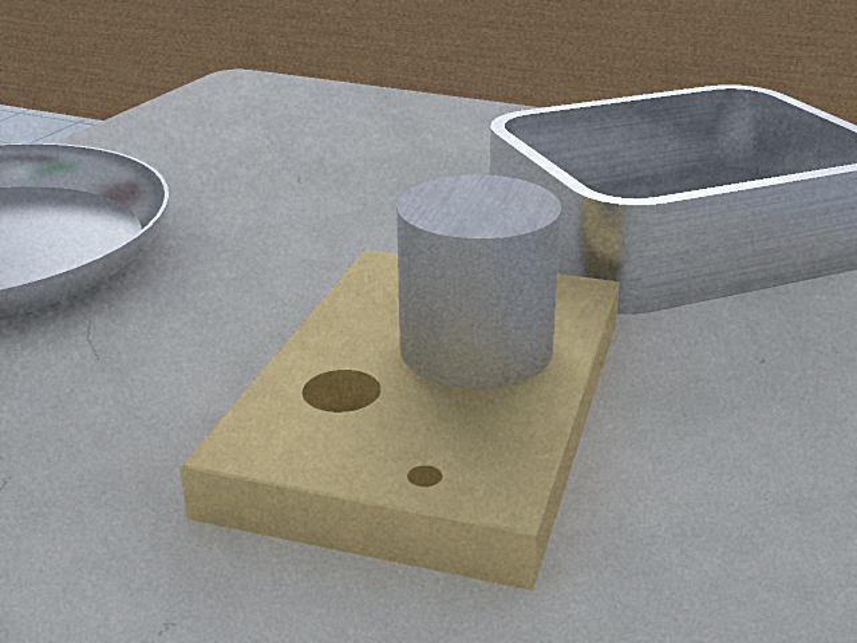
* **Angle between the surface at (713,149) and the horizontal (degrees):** 90 deg
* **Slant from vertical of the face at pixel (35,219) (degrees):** 90 deg
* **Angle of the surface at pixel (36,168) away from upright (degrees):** 41 deg
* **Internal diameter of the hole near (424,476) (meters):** 0.007 m
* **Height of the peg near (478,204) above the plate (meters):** 0.040 m
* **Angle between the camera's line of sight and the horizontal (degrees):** 29 deg
